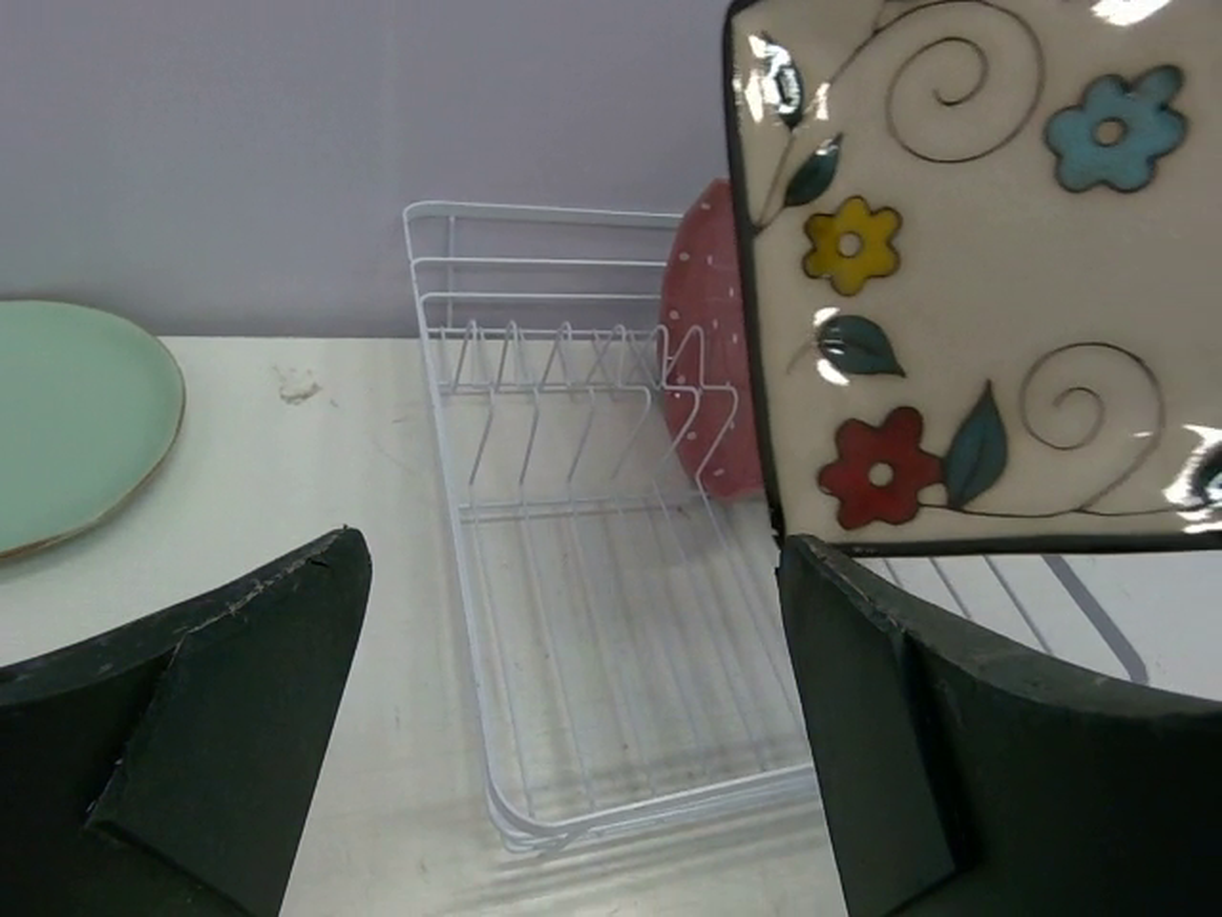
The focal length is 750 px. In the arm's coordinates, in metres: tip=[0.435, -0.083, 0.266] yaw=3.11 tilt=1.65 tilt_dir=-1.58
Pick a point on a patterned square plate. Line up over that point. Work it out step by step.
Patterned square plate: at (978, 191)
Where the gripper would land: (459, 892)
Offset right in the image ≈ 0.124 m
Offset up in the image ≈ 0.140 m
Image right, in the arm's axes = (cos(yaw), sin(yaw)) = (cos(3.11), sin(3.11)) = (-1.000, 0.032)
Image up, in the arm's axes = (-sin(yaw), cos(yaw)) = (-0.032, -1.000)
Move = offset right × image right + offset up × image up = 0.124 × (-1.000, 0.032) + 0.140 × (-0.032, -1.000) = (-0.128, -0.136) m
Target = tip + move = (0.435, -0.083) + (-0.128, -0.136) = (0.307, -0.219) m
Distance to move = √((-0.128)² + (-0.136)²) = 0.187 m
Lined up before moving (within 0.02 m)? 0.187 ≥ 0.02, so no
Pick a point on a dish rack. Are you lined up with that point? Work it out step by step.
Dish rack: at (638, 698)
Where the gripper would land: (459, 892)
Offset right in the image ≈ 0.084 m
Offset up in the image ≈ 0.099 m
Image right, in the arm's axes = (cos(yaw), sin(yaw)) = (cos(3.11), sin(3.11)) = (-1.000, 0.032)
Image up, in the arm's axes = (-sin(yaw), cos(yaw)) = (-0.032, -1.000)
Move = offset right × image right + offset up × image up = 0.084 × (-1.000, 0.032) + 0.099 × (-0.032, -1.000) = (-0.087, -0.096) m
Target = tip + move = (0.435, -0.083) + (-0.087, -0.096) = (0.348, -0.179) m
Distance to move = √((-0.087)² + (-0.096)²) = 0.130 m
Lined up (within 0.02 m)? 0.130 ≥ 0.02, so no
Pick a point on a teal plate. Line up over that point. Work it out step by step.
Teal plate: at (90, 386)
Where the gripper would land: (459, 892)
Offset right in the image ≈ -0.256 m
Offset up in the image ≈ 0.249 m
Image right, in the arm's axes = (cos(yaw), sin(yaw)) = (cos(3.11), sin(3.11)) = (-1.000, 0.032)
Image up, in the arm's axes = (-sin(yaw), cos(yaw)) = (-0.032, -1.000)
Move = offset right × image right + offset up × image up = -0.256 × (-1.000, 0.032) + 0.249 × (-0.032, -1.000) = (0.248, -0.257) m
Target = tip + move = (0.435, -0.083) + (0.248, -0.257) = (0.683, -0.340) m
Distance to move = √(0.248² + (-0.257)²) = 0.357 m
Lined up before moving (within 0.02 m)? 0.357 ≥ 0.02, so no
